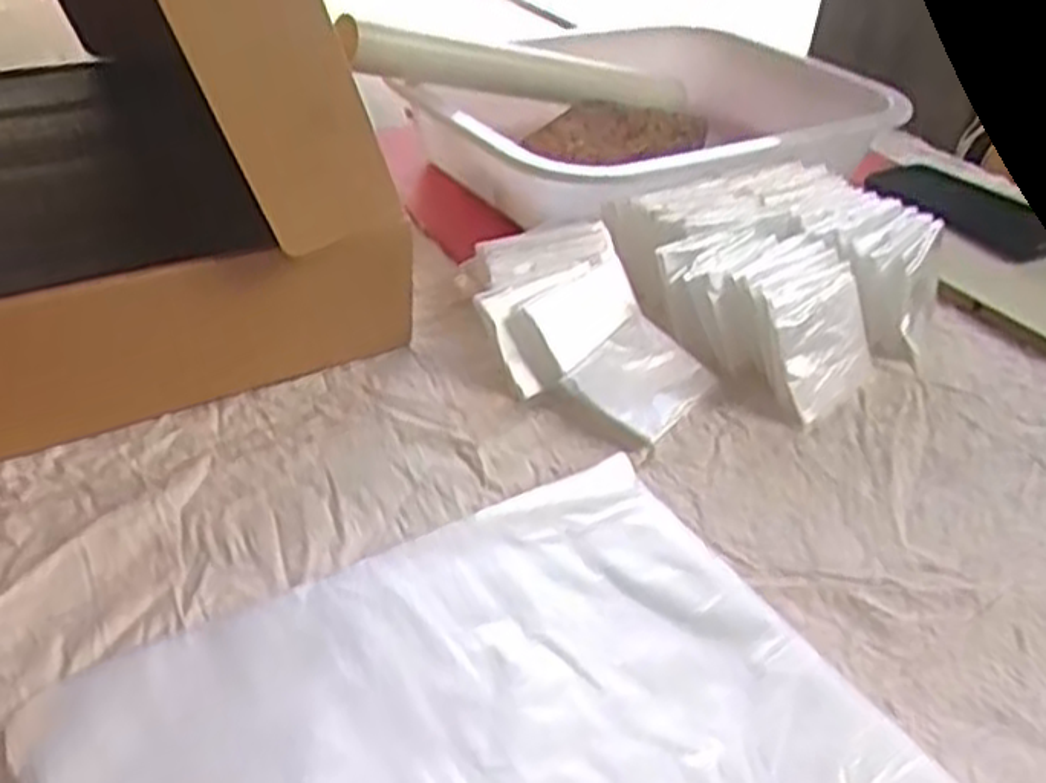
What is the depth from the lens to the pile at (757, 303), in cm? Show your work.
Edges: (603, 221), (942, 223)
Real size parallel to the image plane: about 22.6 cm
Size in the image = sqrt((942 - 603)^2 + (223 - 221)^2) = 339 px
Focal length: about 1040 px
Depth = focal length * real size / size in the image = 1040 * 22.6 / 339 = 69.3 cm
